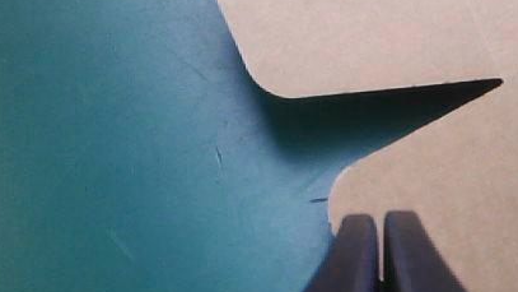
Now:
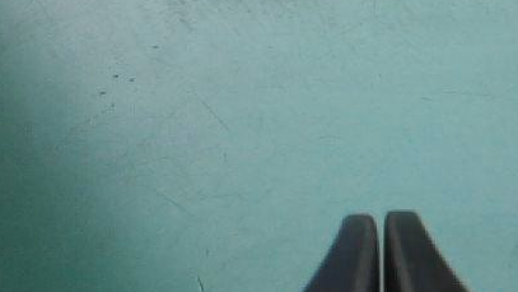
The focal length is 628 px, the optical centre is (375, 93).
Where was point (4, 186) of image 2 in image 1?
[22, 28]
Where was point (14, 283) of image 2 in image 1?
[38, 130]
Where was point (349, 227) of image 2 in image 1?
on the gripper
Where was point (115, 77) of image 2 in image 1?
out of view
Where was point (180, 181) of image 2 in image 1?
[199, 46]
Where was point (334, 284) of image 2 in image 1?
on the gripper
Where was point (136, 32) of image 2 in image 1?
out of view
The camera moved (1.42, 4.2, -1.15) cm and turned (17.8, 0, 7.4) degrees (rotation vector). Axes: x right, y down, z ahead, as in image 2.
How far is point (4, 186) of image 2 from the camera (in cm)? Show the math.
In image 1: (22, 28)
Lens distortion: small
Corrected for the turn = (22, 28) rotated by (-17.8, 0, -7.4) degrees = (19, 273)
Parallax in y = 273 - 186 = 87 px
Pixels from centre = 273 - 93 = 180 px
Depth = (focal length * move down - pixels from centre * move ahead) / parallax = (628 * 4.2 - 180 * (-1.15)) / 87 = (2637.6 - (-207)) / 87 = 2844.6 / 87 = 32.7 cm
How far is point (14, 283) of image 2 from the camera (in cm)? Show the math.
In image 1: (38, 130)
Lens distortion: too large to triangulate
Depth by eye: about 29.0 cm
